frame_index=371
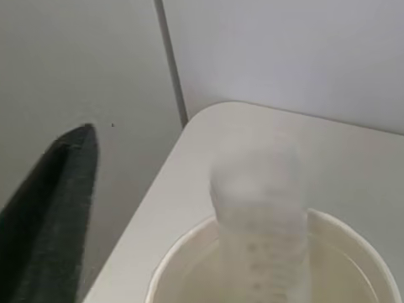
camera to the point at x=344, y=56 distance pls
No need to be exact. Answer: 317 millimeters.
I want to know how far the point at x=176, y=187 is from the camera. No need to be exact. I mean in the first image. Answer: 336 millimeters.
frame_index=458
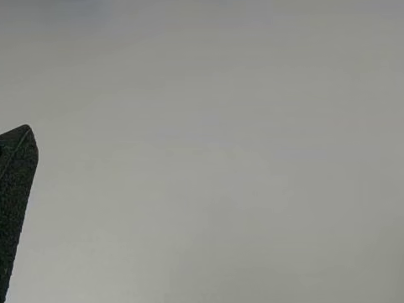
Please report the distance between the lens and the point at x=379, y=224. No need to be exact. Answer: 268 millimeters.
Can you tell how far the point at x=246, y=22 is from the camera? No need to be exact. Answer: 440 millimeters.
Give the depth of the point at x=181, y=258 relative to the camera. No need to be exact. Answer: 265 millimeters.
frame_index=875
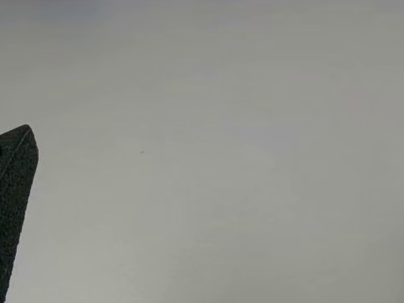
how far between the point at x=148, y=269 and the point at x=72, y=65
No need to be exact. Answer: 208 millimeters.
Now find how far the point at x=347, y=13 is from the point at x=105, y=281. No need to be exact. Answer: 297 millimeters.
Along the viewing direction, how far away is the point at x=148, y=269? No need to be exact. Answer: 261 millimeters.
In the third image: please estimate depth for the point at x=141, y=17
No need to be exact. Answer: 462 millimeters.
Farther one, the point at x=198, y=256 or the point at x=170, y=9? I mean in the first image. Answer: The point at x=170, y=9.
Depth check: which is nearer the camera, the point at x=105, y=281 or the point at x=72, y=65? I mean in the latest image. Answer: The point at x=105, y=281.
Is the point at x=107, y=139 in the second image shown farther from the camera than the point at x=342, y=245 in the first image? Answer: Yep.
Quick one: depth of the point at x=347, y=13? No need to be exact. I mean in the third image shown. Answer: 435 millimeters.
